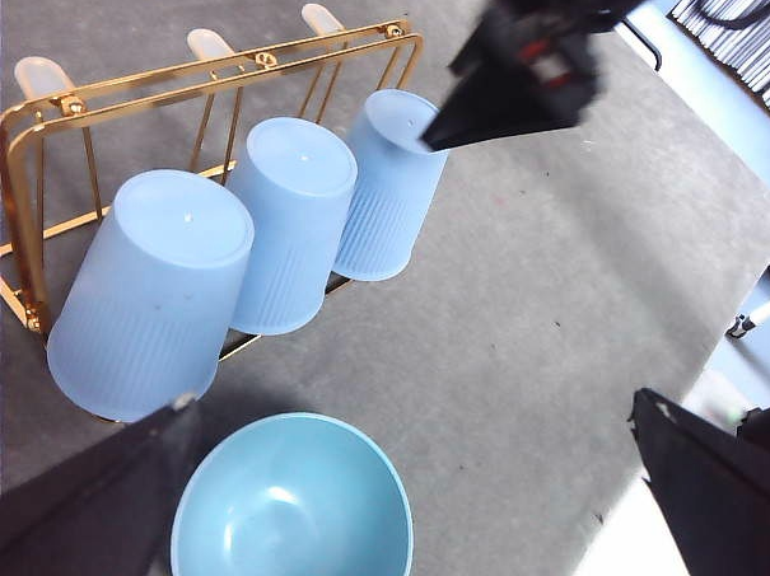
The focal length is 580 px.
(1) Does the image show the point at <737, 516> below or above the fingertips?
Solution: below
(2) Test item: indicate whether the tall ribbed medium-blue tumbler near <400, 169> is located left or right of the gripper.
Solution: left
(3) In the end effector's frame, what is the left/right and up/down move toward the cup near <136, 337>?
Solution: 12.3 centimeters to the left, 4.5 centimeters down
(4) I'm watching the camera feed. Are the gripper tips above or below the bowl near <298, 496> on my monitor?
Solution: above
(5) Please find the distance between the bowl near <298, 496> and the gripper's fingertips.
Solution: 24.9 centimeters
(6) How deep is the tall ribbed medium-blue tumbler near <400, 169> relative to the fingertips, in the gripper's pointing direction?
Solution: 23.4 centimeters
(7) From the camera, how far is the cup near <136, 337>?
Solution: 25.4 centimeters
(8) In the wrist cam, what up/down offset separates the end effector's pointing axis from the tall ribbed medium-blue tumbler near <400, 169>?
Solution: 0.8 centimeters up
